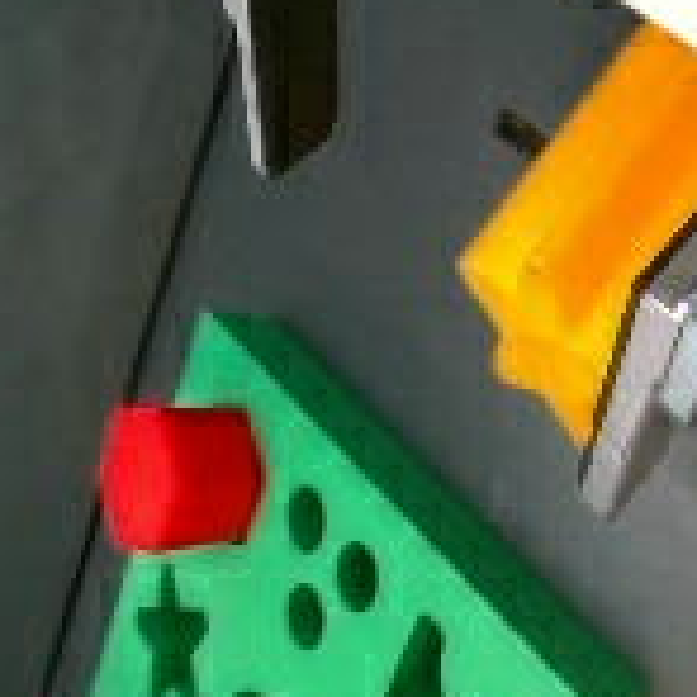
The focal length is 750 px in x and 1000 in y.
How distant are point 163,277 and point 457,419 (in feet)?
0.695

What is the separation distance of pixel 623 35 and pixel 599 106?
10.9 centimetres

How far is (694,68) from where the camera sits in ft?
0.618

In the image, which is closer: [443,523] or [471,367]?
[443,523]

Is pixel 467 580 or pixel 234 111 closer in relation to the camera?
pixel 467 580

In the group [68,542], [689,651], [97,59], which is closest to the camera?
[689,651]

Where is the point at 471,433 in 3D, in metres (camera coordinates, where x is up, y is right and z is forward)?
(-0.029, 0.055, 0.327)

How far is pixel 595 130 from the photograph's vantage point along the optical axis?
201mm

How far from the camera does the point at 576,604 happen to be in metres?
0.294

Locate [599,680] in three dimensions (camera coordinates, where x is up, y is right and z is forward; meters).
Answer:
(-0.091, 0.092, 0.259)

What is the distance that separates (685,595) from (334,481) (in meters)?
0.142

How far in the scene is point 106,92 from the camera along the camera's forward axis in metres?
0.421

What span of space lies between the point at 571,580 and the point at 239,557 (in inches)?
5.87

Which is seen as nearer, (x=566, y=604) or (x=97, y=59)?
(x=566, y=604)

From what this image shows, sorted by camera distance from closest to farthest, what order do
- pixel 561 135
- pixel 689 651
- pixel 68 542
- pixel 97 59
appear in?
pixel 561 135
pixel 689 651
pixel 97 59
pixel 68 542

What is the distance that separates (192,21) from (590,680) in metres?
0.322

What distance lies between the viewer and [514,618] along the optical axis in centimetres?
26.6

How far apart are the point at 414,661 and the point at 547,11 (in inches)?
8.30

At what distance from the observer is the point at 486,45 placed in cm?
33.4

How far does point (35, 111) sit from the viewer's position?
420mm

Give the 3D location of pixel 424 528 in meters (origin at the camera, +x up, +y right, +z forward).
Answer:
(-0.053, 0.030, 0.289)

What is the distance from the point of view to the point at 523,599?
281 mm

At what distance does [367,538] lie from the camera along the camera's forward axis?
0.298m
